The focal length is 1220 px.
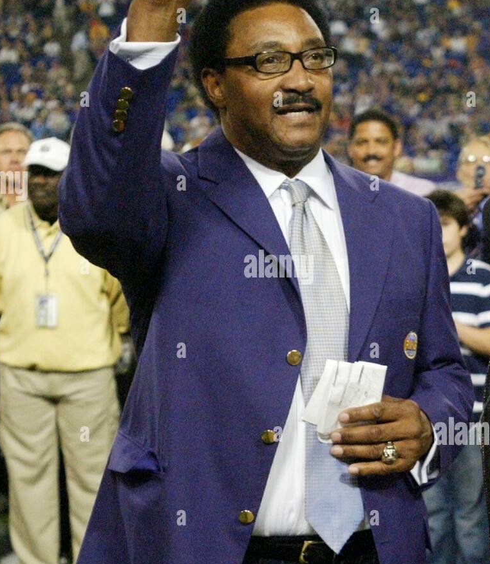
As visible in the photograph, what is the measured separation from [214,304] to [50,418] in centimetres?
356

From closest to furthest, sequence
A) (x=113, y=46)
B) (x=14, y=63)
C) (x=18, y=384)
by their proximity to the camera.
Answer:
(x=113, y=46)
(x=18, y=384)
(x=14, y=63)

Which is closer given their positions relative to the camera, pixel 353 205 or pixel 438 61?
pixel 353 205

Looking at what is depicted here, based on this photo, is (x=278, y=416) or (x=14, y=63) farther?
(x=14, y=63)

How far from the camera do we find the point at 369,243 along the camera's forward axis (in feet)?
7.25

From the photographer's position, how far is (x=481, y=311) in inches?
197

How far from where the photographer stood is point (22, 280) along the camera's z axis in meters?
5.42

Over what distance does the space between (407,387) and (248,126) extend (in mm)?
553

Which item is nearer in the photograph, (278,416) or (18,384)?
(278,416)

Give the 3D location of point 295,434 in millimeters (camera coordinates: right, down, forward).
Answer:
(86, 258, 2071)

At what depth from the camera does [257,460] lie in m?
2.02

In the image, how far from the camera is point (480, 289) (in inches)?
199

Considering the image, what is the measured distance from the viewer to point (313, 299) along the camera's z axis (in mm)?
2126

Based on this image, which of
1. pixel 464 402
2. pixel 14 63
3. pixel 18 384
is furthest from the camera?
pixel 14 63

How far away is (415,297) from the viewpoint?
7.32ft

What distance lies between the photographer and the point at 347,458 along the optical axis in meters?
2.01

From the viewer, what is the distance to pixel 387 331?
216 cm

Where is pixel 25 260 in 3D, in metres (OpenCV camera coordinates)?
(-0.97, -0.10, 5.44)

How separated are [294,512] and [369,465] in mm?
152

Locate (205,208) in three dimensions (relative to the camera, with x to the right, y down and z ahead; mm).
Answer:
(-70, -130, 2159)

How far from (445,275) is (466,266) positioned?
9.19ft

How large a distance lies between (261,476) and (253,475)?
0.5 inches

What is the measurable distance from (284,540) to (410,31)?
1453 cm
